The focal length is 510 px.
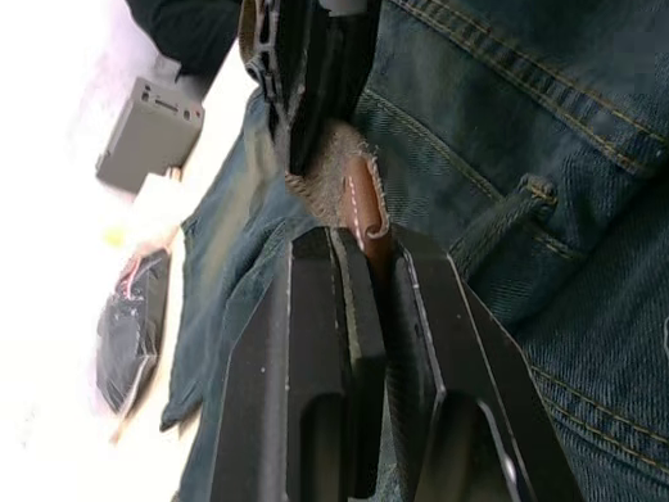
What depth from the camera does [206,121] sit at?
0.768 meters

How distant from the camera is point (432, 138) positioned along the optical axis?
19.7 cm

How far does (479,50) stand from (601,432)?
0.440 ft

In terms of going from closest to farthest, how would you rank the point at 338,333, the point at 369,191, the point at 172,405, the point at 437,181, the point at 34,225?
the point at 338,333 → the point at 369,191 → the point at 437,181 → the point at 172,405 → the point at 34,225

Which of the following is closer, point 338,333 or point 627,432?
point 338,333

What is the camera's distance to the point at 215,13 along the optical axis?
0.886 m

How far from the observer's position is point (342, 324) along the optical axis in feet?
0.217

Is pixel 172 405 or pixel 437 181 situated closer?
pixel 437 181

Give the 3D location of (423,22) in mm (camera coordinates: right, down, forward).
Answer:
(38, -100, 219)

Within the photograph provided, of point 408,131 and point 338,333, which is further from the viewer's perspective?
point 408,131

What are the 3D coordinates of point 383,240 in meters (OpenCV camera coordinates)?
(0.007, -0.002, 0.078)

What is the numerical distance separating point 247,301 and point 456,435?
257 millimetres

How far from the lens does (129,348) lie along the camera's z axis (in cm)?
53.3

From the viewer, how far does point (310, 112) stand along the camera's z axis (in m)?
0.151

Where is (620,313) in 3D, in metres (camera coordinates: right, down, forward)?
(0.071, 0.016, 0.127)

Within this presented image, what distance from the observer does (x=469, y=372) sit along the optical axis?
0.061m

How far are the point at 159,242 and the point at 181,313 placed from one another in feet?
0.735

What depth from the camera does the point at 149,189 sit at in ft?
2.242

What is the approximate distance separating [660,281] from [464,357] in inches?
3.37

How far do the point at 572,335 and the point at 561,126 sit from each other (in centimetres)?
5.9

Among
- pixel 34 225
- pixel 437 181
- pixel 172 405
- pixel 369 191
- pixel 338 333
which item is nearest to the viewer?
pixel 338 333

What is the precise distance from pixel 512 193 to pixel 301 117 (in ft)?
0.216

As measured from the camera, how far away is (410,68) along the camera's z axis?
222mm
